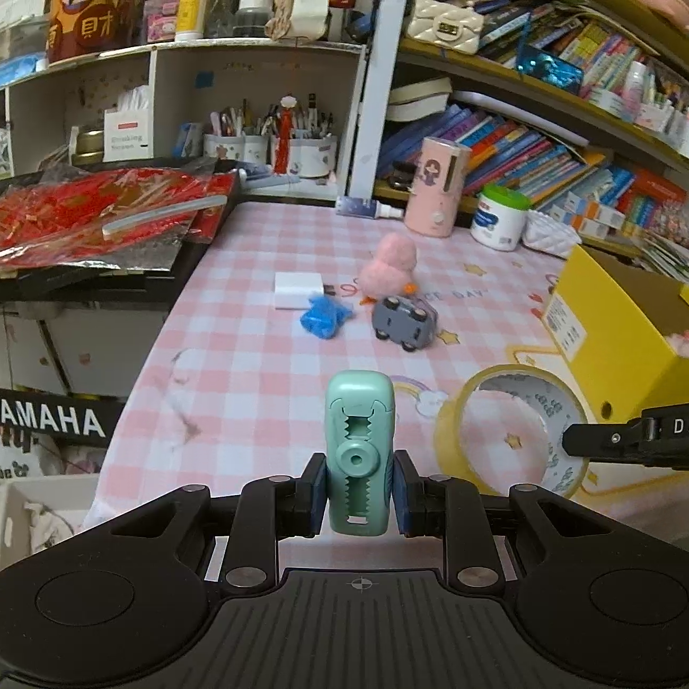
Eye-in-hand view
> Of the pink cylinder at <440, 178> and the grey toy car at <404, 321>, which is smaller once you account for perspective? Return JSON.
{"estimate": "grey toy car"}
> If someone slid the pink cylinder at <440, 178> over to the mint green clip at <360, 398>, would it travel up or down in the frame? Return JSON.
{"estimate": "down"}
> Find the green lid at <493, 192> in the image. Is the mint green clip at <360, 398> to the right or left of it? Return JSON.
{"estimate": "left"}
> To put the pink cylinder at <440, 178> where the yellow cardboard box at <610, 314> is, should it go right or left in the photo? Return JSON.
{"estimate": "right"}
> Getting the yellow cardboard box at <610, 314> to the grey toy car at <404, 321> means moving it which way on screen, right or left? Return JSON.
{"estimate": "left"}
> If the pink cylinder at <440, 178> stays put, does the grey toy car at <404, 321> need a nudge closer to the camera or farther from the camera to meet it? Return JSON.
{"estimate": "farther"}
